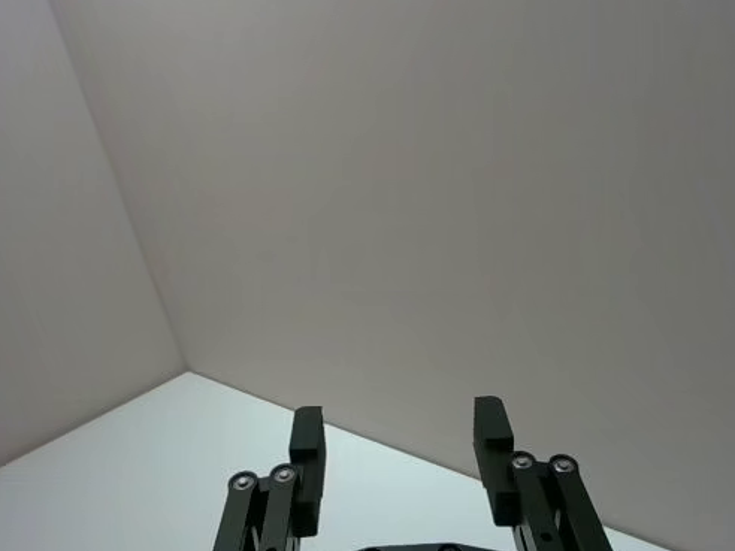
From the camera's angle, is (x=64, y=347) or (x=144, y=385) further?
(x=144, y=385)

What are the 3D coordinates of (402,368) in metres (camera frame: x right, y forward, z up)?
(0.032, 0.543, -0.084)

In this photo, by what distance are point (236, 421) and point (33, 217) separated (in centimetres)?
36.2

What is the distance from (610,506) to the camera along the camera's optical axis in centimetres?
42.1

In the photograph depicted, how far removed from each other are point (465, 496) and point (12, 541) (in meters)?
0.451

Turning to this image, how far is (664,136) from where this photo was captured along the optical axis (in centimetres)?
29.4

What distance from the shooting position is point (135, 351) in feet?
2.794

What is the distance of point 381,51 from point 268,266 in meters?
0.286

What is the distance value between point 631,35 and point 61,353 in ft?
2.510

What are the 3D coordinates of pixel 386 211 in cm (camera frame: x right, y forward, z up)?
(1.5, 47.5, 5.2)

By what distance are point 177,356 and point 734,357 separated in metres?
0.761

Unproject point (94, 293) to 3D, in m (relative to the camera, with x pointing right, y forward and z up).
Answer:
(-0.366, 0.801, -0.024)

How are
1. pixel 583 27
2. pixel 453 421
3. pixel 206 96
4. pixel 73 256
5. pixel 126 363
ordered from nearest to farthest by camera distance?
pixel 583 27
pixel 453 421
pixel 206 96
pixel 73 256
pixel 126 363

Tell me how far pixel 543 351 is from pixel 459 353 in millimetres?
84

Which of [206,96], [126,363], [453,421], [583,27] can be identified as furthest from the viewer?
[126,363]

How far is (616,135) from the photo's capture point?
0.312 meters

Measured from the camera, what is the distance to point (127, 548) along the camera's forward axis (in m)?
0.536

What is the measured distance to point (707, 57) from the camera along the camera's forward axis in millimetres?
264

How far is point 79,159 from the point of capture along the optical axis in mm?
761

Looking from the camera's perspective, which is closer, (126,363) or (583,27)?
(583,27)

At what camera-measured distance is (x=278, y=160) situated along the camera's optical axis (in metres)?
0.539

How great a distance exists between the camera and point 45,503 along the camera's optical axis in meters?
0.644

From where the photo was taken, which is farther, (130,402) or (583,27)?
(130,402)
